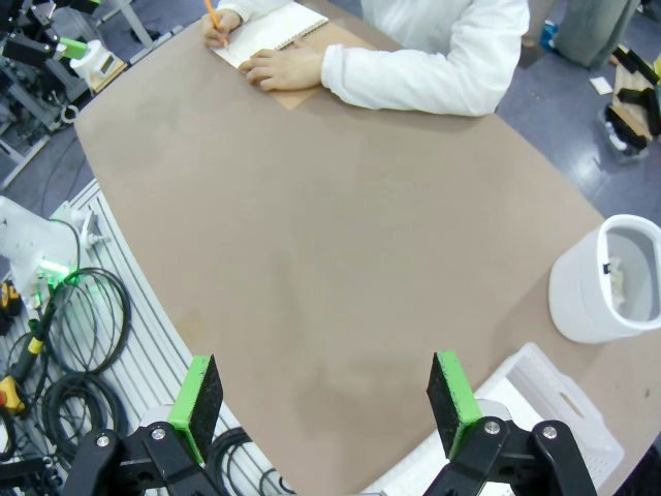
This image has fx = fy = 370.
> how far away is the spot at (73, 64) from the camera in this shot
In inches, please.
approximately 57.8 inches
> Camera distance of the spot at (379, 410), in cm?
approximately 43.7 centimetres
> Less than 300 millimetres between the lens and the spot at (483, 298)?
no
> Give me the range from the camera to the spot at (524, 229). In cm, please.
approximately 48.7 centimetres
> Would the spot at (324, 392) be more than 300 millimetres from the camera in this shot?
yes
